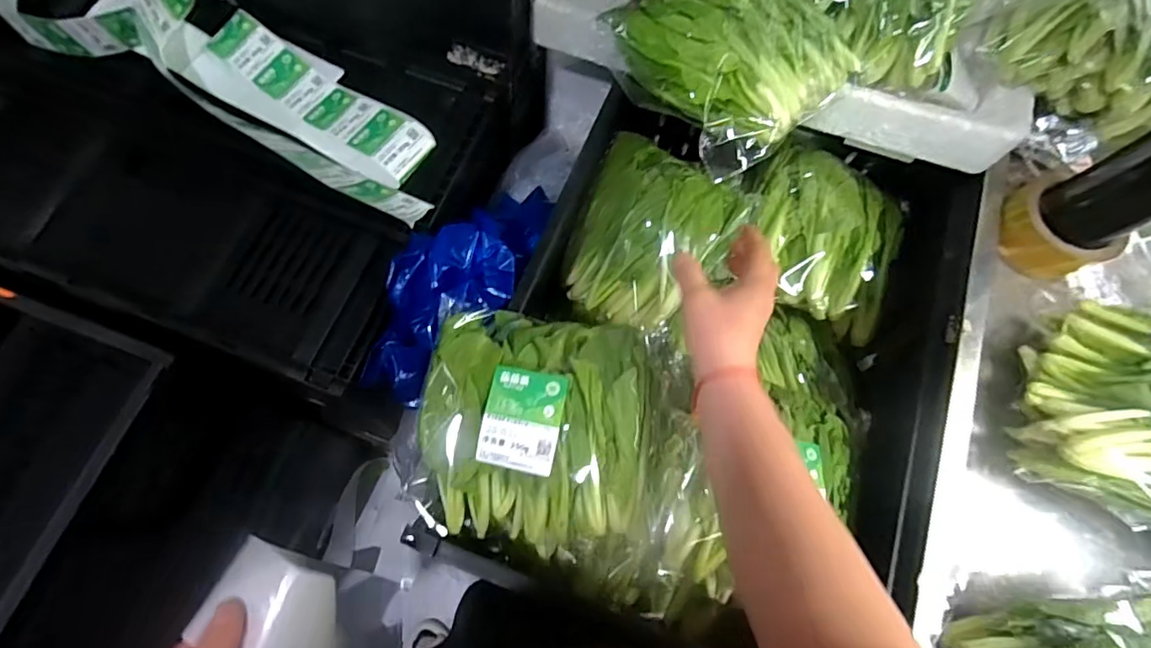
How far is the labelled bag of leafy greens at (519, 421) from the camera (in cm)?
45.1
